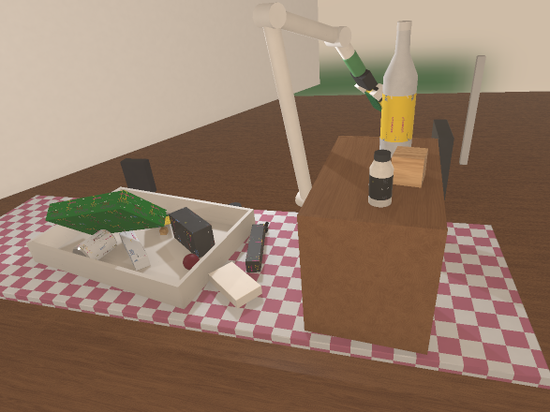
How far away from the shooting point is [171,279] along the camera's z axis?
3.527 feet

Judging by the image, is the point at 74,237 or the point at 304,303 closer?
the point at 304,303

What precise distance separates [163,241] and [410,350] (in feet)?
2.695

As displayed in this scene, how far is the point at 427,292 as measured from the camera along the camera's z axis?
715mm

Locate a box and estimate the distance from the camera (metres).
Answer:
(192,231), 1.111 metres

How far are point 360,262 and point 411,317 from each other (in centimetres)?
16.1

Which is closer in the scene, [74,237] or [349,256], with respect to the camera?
[349,256]

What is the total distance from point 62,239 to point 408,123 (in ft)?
3.783

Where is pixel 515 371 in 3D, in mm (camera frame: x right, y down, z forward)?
(475, 326, 744)

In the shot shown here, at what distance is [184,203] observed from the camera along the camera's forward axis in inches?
53.39

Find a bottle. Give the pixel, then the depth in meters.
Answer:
(399,94), 0.844 meters

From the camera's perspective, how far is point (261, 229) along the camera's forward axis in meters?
1.193

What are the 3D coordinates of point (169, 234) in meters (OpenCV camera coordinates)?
(-0.361, 0.098, 1.284)

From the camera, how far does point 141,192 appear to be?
1.427 m

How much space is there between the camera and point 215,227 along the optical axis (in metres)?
1.301

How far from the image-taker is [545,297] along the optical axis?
172.9 cm

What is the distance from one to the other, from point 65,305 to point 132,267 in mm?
200

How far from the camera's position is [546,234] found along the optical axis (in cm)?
213.2

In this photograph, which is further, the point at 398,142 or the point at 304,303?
the point at 398,142
